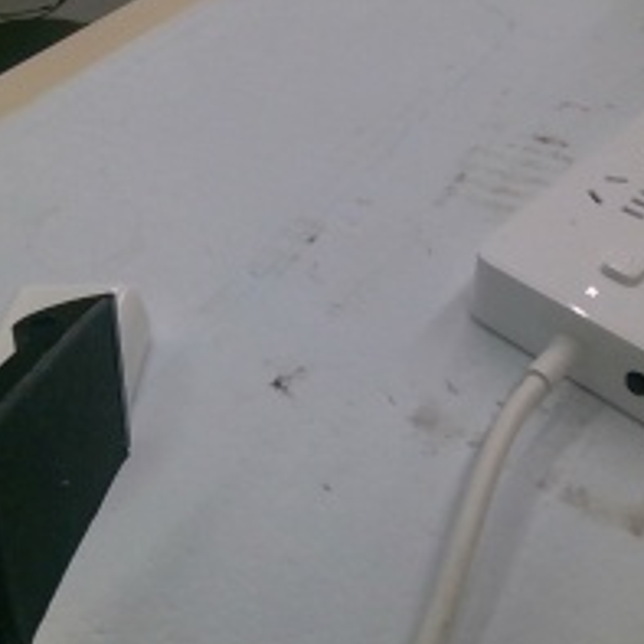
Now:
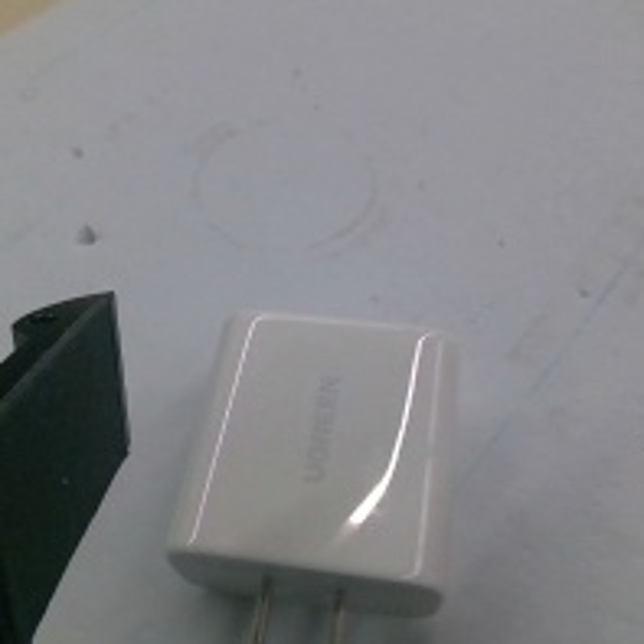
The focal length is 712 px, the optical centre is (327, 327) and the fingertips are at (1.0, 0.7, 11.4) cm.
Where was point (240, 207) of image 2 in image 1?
[55, 250]
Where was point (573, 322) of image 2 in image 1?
[242, 289]
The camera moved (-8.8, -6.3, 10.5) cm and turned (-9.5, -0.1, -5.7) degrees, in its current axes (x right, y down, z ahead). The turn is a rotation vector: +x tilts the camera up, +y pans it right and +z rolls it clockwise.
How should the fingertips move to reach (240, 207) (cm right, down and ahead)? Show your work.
Match in image 1: (55, 250)
Lens distortion: small
With the camera's turn undone = (55, 250) rotated by (9.5, 0.1, 5.7) degrees = (62, 100)
Parallax in x = 62 - 240 = -178 px
Pixels from centre = 62 - 327 = -265 px
Depth = (focal length * move right - pixels from centre * move ahead) / parallax = (712 * (-8.8) - (-265) * 10.5) / (-178) = (-6265.6 - (-2782.5)) / (-178) = -3483.1 / (-178) = 19.6 cm
Right of the camera = (x - centre x) * depth / focal length = (240 - 327) * 19.6 / 712 = -2.4 cm
Down from the camera = (y - centre y) * depth / focal length = (207 - 327) * 19.6 / 712 = -3.3 cm
From the fingertips = (right, down, depth) - fingertips = (-2.4, -3.3, 19.6) - (1.0, 0.7, 11.4) = (-3.4, -4.0, 8.2) cm
Is that point where the fingertips would close? no
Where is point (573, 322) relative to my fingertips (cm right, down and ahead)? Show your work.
Match in image 1: (242, 289)
Lens distortion: small
With the camera's turn undone = (242, 289) rotated by (9.5, 0.1, 5.7) degrees = (252, 160)
Parallax in x = 252 - 573 = -321 px
Pixels from centre = 252 - 327 = -75 px
Depth = (focal length * move right - pixels from centre * move ahead) / parallax = (712 * (-8.8) - (-75) * 10.5) / (-321) = (-6265.6 - (-787.5)) / (-321) = -5478.1 / (-321) = 17.1 cm
Right of the camera = (x - centre x) * depth / focal length = (573 - 327) * 17.1 / 712 = 5.9 cm
Down from the camera = (y - centre y) * depth / focal length = (322 - 327) * 17.1 / 712 = -0.1 cm
From the fingertips = (right, down, depth) - fingertips = (5.9, -0.1, 17.1) - (1.0, 0.7, 11.4) = (4.9, -0.8, 5.7) cm
Is that point where the fingertips would close? no
